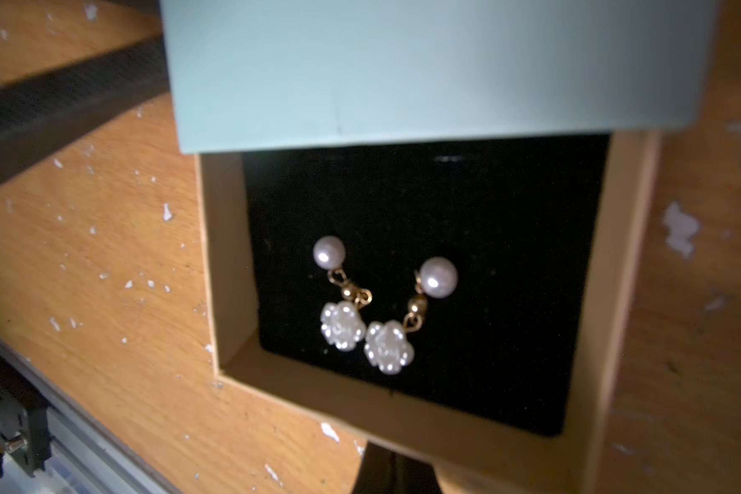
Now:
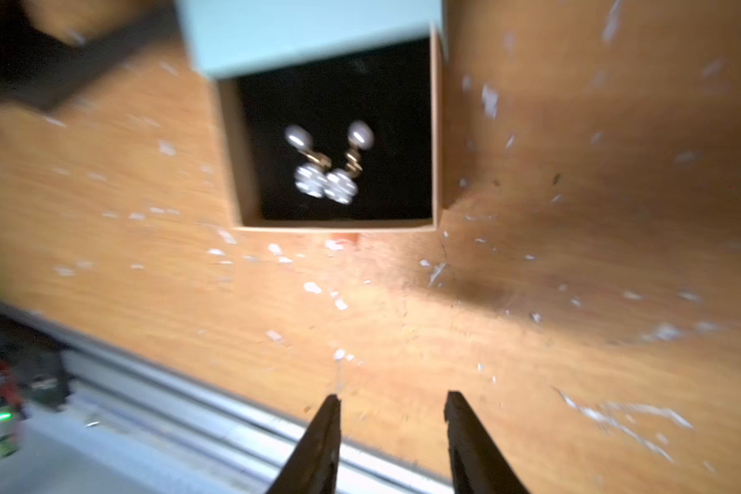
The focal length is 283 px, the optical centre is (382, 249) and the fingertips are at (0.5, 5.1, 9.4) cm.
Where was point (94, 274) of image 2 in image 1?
[82, 336]
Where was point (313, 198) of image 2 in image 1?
[341, 346]
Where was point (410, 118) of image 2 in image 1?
[536, 259]
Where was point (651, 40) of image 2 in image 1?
out of view
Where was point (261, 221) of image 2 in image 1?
[255, 353]
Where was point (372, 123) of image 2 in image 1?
[461, 259]
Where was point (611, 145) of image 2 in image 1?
out of view
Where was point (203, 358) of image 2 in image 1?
[185, 467]
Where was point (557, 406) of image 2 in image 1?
out of view
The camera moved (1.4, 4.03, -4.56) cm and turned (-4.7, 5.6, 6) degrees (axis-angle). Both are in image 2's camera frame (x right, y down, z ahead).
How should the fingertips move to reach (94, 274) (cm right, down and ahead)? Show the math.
Match in image 1: (82, 336)
Lens distortion: small
Without the rotation = (82, 336) rotated by (4.7, -5.6, -6) degrees = (37, 354)
Parallax in y = 354 - 274 = 80 px
Pixels from centre = 354 - 249 = 105 px
Depth = (focal length * move down - pixels from centre * move ahead) / parallax = (283 * 4.03 - 105 * (-4.56)) / 80 = (1140.49 - (-478.8)) / 80 = 1619.29 / 80 = 20.2 cm
Right of the camera ≈ -20.7 cm
Down from the camera ≈ 1.7 cm
From the fingertips = (right, down, depth) - fingertips = (-20.7, 1.7, 20.2) - (0.5, 5.1, 9.4) = (-21.2, -3.4, 10.8) cm
Between the fingers? no
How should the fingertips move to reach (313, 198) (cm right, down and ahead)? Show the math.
Match in image 1: (341, 346)
Lens distortion: small
Without the rotation = (341, 346) rotated by (4.7, -5.6, -6) degrees = (323, 327)
Parallax in y = 327 - 198 = 129 px
Pixels from centre = 327 - 249 = 78 px
Depth = (focal length * move down - pixels from centre * move ahead) / parallax = (283 * 4.03 - 78 * (-4.56)) / 129 = (1140.49 - (-355.68)) / 129 = 1496.17 / 129 = 11.6 cm
Right of the camera ≈ -2.9 cm
Down from the camera ≈ -1.9 cm
From the fingertips = (right, down, depth) - fingertips = (-2.9, -1.9, 11.6) - (0.5, 5.1, 9.4) = (-3.4, -7.0, 2.2) cm
Between the fingers? no
